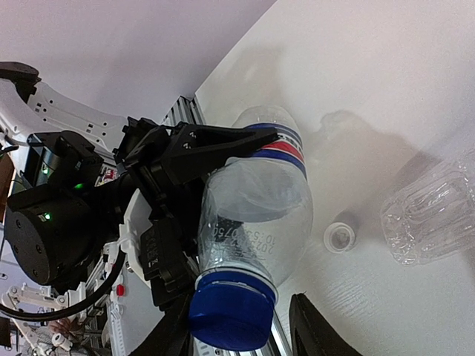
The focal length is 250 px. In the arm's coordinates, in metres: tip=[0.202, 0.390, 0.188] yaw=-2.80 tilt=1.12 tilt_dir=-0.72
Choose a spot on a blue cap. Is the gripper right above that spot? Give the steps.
Blue cap: pixel (231, 308)
Going straight down, the gripper lands at: (241, 307)
Error right in the picture ≈ 0.012 m, ignoring height (the point only appears left of the landing spot because of the viewpoint)
Error up in the picture ≈ 0.000 m
Picture right, in the arm's axes = (cos(yaw), sin(yaw)) = (cos(-2.80), sin(-2.80)) = (-0.942, -0.335)
Picture up, in the arm's axes = (-sin(yaw), cos(yaw)) = (0.335, -0.942)
Move = error right · picture right + error up · picture up = 0.012 · (-0.942, -0.335) + 0.000 · (0.335, -0.942) = (-0.011, -0.004) m
Target = tip + move = (0.202, 0.390) + (-0.011, -0.004) = (0.191, 0.386) m
Length of the move = √((-0.011)² + (-0.004)²) = 0.012 m
Lined up (within 0.02 m)? 0.012 < 0.02, so yes
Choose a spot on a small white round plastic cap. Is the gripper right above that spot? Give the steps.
Small white round plastic cap: pixel (340, 236)
Going straight down, the gripper lands at: (241, 307)
Error right in the picture ≈ -0.027 m, ignoring height (the point only appears right of the landing spot because of the viewpoint)
Error up in the picture ≈ 0.059 m
Picture right, in the arm's axes = (cos(yaw), sin(yaw)) = (cos(-2.80), sin(-2.80)) = (-0.942, -0.335)
Picture up, in the arm's axes = (-sin(yaw), cos(yaw)) = (0.335, -0.942)
Move = error right · picture right + error up · picture up = -0.027 · (-0.942, -0.335) + 0.059 · (0.335, -0.942) = (0.045, -0.047) m
Target = tip + move = (0.202, 0.390) + (0.045, -0.047) = (0.247, 0.343) m
Length of the move = √(0.045² + (-0.047)²) = 0.065 m
Lined up (within 0.02 m)? 0.065 ≥ 0.02, so no
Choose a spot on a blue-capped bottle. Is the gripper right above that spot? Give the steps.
Blue-capped bottle: pixel (257, 208)
Going straight down, the gripper lands at: (241, 307)
Error right in the picture ≈ 0.001 m
Error up in the picture ≈ 0.046 m
Picture right, in the arm's axes = (cos(yaw), sin(yaw)) = (cos(-2.80), sin(-2.80)) = (-0.942, -0.335)
Picture up, in the arm's axes = (-sin(yaw), cos(yaw)) = (0.335, -0.942)
Move = error right · picture right + error up · picture up = 0.001 · (-0.942, -0.335) + 0.046 · (0.335, -0.942) = (0.014, -0.044) m
Target = tip + move = (0.202, 0.390) + (0.014, -0.044) = (0.216, 0.346) m
Length of the move = √(0.014² + (-0.044)²) = 0.046 m
Lined up (within 0.02 m)? 0.046 ≥ 0.02, so no
